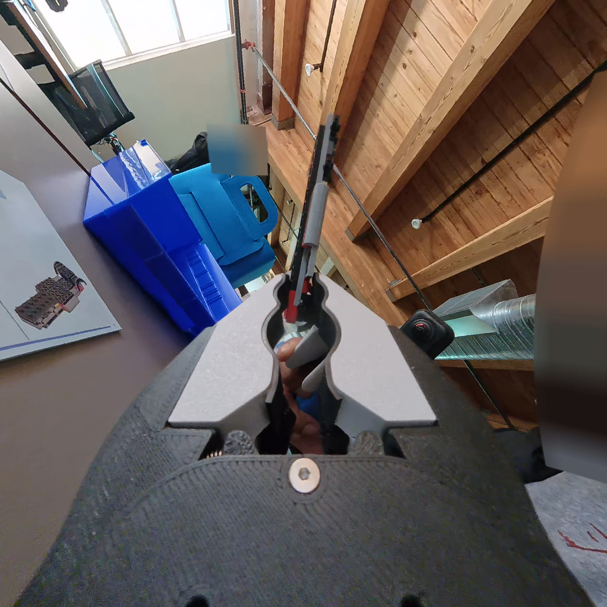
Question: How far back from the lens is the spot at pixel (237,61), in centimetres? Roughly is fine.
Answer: Around 376 cm

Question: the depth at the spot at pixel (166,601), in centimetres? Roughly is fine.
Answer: Around 4 cm

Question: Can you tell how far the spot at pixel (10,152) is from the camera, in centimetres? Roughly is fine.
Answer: Around 20 cm

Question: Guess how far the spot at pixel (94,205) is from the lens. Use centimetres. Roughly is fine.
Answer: Around 28 cm

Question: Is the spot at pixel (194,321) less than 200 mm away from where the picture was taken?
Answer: No

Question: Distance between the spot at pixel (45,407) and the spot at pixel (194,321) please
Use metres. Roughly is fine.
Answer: Around 0.27 m

